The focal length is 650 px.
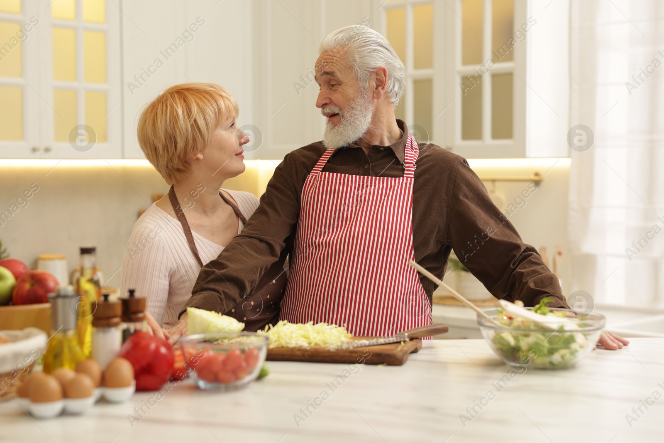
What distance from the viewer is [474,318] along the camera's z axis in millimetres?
2744

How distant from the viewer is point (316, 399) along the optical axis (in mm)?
1048

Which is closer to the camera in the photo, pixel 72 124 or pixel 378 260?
pixel 378 260

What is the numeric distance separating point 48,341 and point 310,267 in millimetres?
909

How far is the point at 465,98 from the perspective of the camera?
297 centimetres

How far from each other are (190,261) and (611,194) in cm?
183

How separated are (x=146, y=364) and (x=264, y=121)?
2.75 metres

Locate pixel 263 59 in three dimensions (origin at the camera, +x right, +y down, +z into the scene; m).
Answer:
(-0.39, -0.92, 3.70)

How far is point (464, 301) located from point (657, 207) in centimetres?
176

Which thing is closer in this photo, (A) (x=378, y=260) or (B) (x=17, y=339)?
(B) (x=17, y=339)

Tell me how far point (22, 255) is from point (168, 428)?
2719 mm

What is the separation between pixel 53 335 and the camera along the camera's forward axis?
100 cm

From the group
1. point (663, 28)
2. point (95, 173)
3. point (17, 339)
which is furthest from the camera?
point (95, 173)

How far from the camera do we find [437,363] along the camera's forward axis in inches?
49.6

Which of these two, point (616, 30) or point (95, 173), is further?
point (95, 173)

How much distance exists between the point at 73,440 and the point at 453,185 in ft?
4.12

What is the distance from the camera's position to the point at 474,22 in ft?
9.60

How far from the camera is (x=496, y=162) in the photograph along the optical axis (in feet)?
10.4

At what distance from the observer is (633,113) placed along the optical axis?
8.73 ft

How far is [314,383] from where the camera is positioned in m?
1.13

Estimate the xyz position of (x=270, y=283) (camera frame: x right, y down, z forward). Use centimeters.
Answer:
(-18, 18, 190)

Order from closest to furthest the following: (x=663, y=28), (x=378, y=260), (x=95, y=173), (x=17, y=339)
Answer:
(x=17, y=339) → (x=378, y=260) → (x=663, y=28) → (x=95, y=173)

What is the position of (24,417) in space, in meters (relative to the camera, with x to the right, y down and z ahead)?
(-0.45, 0.29, 0.96)
